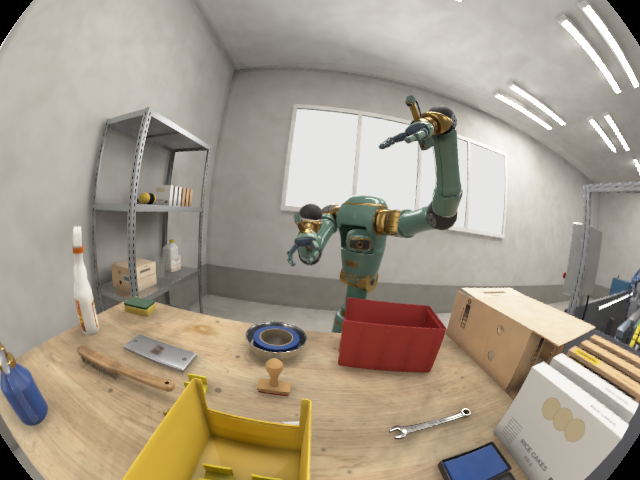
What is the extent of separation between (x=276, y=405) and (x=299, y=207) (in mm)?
2558

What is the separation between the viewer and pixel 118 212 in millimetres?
1201

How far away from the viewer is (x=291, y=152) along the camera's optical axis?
8.973ft

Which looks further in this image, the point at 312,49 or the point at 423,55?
the point at 312,49

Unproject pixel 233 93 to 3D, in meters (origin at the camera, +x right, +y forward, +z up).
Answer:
(-1.256, 2.629, 2.128)

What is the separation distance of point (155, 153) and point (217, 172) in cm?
124.1

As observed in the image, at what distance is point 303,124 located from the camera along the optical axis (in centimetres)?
269.6

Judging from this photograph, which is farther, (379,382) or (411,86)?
(411,86)

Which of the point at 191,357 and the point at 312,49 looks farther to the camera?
the point at 312,49

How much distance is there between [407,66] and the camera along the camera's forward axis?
2212mm

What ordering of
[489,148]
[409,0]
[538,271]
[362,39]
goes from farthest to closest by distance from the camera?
[538,271] → [489,148] → [362,39] → [409,0]

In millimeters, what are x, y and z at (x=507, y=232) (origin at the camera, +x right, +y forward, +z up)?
(3173, 2893, 127)

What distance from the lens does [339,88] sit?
2.65 m

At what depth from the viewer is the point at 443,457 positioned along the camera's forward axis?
0.19 metres

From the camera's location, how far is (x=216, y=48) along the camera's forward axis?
189.9cm

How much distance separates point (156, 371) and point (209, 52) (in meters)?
3.07

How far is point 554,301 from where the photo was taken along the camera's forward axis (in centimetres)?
307.3

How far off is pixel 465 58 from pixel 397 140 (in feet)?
9.50

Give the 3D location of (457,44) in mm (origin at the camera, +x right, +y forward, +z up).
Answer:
(1540, 1501, 2190)

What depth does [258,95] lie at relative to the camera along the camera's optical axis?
8.674 feet

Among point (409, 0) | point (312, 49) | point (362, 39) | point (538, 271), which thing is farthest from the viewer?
point (538, 271)

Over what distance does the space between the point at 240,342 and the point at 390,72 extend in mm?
3451

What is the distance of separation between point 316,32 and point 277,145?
1558 millimetres
